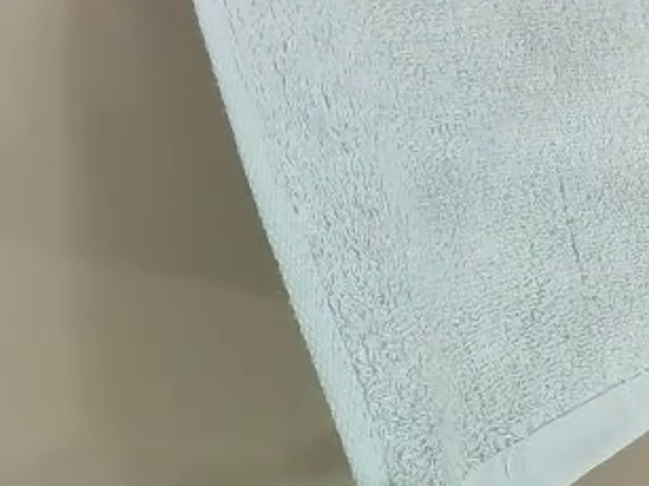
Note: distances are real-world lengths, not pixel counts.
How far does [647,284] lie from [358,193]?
0.10 m

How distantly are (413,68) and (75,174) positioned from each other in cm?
10.0

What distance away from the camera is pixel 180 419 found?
23.2 centimetres

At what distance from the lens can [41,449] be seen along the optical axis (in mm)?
228

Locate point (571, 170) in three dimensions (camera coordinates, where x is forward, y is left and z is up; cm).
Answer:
(21.5, -7.2, 2.2)

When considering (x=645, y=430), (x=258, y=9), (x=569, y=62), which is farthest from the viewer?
(x=645, y=430)

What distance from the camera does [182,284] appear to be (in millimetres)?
224

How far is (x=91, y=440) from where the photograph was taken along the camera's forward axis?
230mm

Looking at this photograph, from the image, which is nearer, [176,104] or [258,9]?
[258,9]

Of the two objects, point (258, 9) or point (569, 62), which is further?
point (569, 62)

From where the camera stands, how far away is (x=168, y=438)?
233 millimetres

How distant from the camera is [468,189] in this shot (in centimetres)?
20.8

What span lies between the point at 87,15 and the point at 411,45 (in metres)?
0.09

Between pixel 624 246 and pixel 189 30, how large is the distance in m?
0.14

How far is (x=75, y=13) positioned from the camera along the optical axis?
206 millimetres

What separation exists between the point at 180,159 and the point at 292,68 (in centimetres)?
4.4

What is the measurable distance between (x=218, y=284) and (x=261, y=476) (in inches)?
2.57

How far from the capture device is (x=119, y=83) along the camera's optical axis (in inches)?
8.32

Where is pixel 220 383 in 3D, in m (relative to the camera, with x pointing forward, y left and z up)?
(0.231, 0.032, -0.043)

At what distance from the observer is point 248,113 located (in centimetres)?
19.3

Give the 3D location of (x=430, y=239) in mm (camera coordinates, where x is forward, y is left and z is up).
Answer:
(206, -28, 1)

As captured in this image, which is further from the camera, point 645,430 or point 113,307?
point 645,430

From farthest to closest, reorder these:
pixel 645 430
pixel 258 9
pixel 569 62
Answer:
pixel 645 430 → pixel 569 62 → pixel 258 9
